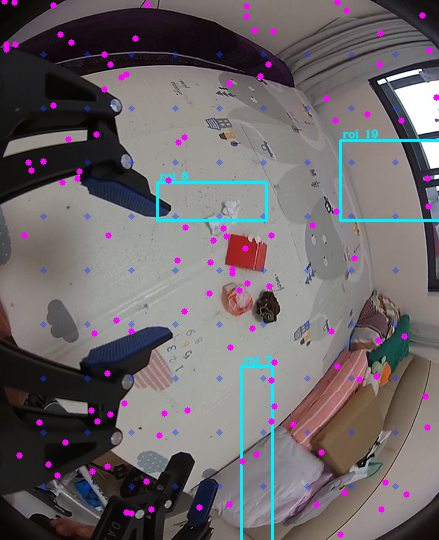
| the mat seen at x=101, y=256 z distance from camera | 41.7 centimeters |
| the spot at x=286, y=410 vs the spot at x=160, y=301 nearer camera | the spot at x=160, y=301 |
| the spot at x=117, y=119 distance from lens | 41.0 centimeters |
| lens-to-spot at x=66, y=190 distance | 36.4 centimeters |
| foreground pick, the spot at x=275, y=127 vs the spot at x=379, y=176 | the spot at x=275, y=127 |
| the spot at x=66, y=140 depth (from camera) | 34.5 centimeters |
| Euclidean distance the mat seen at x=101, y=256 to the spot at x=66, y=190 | 19.0 centimeters |
